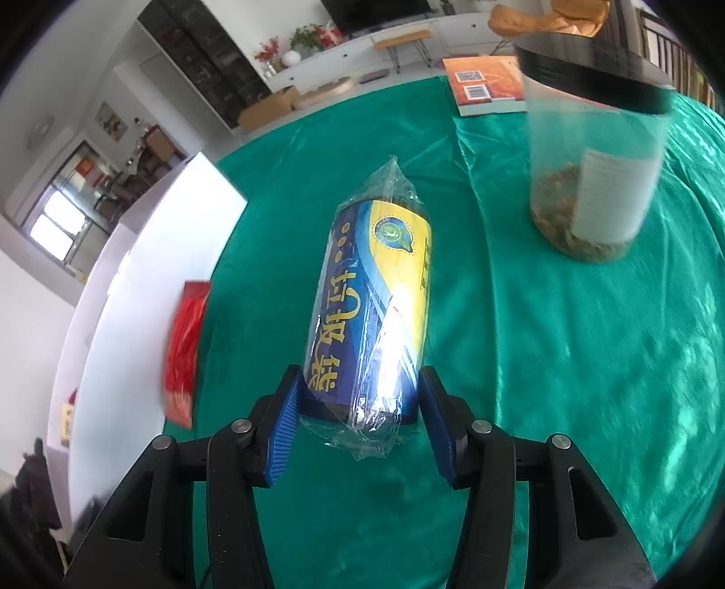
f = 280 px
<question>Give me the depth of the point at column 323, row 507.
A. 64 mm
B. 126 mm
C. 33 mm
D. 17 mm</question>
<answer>B</answer>
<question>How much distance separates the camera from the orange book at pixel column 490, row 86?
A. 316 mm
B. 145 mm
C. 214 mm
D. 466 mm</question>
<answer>C</answer>
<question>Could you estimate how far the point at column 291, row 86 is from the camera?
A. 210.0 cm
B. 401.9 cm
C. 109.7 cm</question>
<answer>A</answer>
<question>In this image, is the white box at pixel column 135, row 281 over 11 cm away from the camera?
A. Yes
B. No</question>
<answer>A</answer>
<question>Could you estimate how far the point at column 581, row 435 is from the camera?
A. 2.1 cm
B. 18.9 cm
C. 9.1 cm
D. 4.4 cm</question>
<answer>C</answer>
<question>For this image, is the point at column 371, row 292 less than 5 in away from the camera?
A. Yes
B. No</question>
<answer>A</answer>
